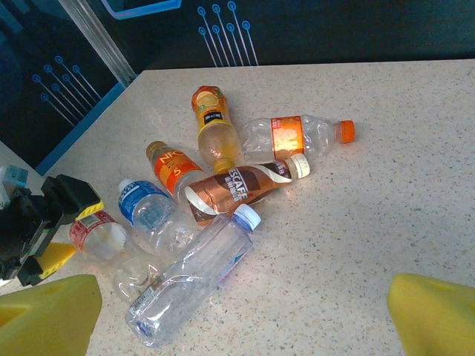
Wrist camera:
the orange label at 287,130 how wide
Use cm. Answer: 4.0 centimetres or so.
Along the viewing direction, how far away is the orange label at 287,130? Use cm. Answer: Approximately 38.9 centimetres.
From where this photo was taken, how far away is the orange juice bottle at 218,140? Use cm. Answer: Its depth is about 42.3 centimetres.
